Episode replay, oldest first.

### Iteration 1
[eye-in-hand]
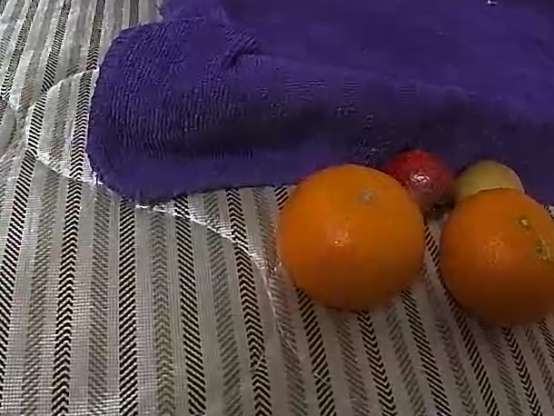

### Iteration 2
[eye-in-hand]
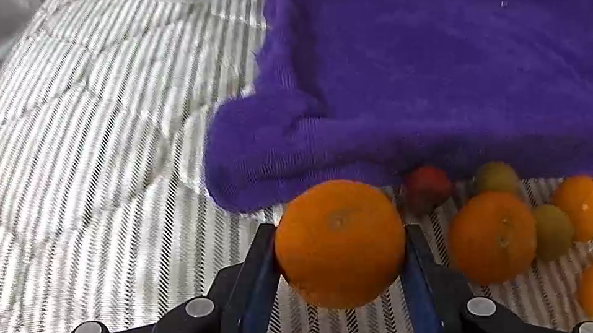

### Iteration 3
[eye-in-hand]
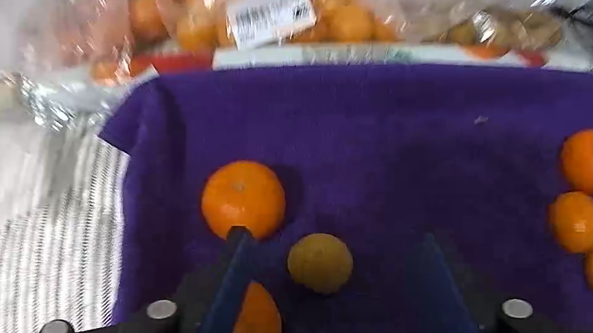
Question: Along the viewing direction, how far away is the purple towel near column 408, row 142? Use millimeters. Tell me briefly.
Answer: About 227 millimeters.

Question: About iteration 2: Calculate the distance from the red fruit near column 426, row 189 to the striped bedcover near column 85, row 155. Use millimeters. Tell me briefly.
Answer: 181 millimeters

